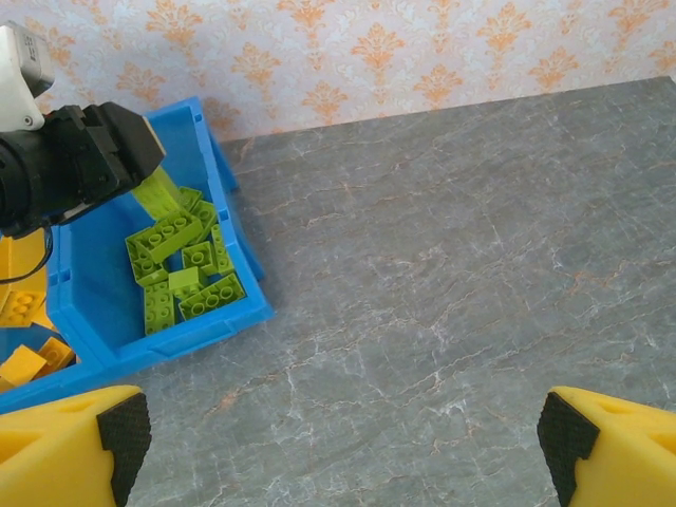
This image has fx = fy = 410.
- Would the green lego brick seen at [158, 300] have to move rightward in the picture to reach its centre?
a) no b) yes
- b) yes
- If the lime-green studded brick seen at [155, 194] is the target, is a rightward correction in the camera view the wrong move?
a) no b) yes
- b) yes
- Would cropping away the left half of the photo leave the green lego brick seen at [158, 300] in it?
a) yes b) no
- b) no
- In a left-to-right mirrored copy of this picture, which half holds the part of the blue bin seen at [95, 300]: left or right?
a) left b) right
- b) right
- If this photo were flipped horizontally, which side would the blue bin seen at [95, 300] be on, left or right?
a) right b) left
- a) right
